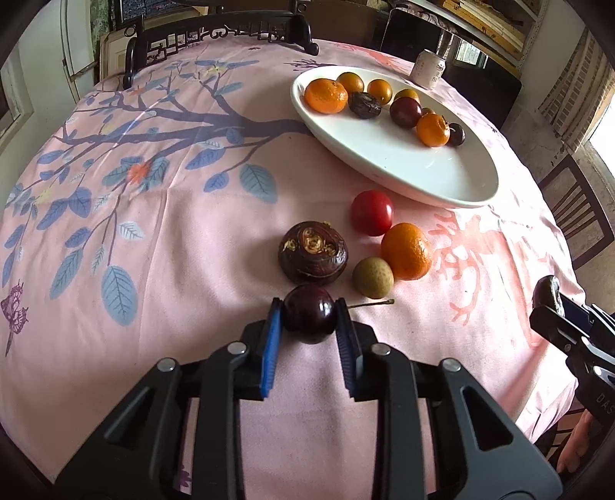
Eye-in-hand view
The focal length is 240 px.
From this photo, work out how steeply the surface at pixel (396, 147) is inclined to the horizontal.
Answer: about 0 degrees
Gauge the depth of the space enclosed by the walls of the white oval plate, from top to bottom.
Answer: about 1.2 inches
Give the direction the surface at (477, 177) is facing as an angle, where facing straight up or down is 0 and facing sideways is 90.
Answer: about 43 degrees
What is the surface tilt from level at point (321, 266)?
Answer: about 17 degrees
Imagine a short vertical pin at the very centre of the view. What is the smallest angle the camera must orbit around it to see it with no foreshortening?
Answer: about 61 degrees
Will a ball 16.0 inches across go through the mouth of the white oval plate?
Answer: no
